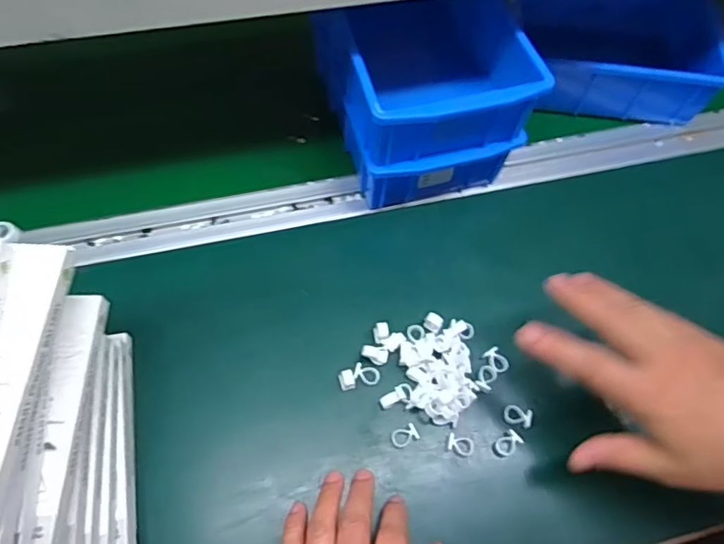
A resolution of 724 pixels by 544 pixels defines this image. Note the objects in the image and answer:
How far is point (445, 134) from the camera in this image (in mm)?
401

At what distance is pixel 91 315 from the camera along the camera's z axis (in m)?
0.311

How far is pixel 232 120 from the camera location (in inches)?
25.83

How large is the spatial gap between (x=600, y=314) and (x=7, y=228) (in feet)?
1.127

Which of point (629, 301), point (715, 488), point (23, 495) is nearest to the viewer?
point (23, 495)

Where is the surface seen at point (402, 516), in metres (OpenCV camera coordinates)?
(0.026, 0.155, 0.348)

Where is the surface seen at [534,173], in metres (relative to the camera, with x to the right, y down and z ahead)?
(0.163, -0.093, 0.519)

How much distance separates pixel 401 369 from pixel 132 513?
7.90 inches

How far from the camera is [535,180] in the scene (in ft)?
1.704

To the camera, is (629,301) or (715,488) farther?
(629,301)

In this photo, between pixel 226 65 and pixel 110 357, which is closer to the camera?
pixel 110 357

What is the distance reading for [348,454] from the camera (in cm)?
38.3

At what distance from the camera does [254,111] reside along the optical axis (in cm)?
66.1

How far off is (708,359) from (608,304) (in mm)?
62

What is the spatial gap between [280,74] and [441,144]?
1.053 ft

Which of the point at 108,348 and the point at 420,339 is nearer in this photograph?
the point at 108,348

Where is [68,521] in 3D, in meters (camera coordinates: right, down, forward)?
(-0.154, 0.131, 0.288)

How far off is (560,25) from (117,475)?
22.88 inches

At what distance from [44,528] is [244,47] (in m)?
0.525

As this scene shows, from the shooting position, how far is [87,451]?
12.43 inches

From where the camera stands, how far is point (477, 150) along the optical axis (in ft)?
1.407

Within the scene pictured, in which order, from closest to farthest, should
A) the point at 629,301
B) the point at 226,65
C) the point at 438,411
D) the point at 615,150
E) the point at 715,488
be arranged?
the point at 715,488 < the point at 629,301 < the point at 438,411 < the point at 615,150 < the point at 226,65

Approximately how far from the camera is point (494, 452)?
1.272ft
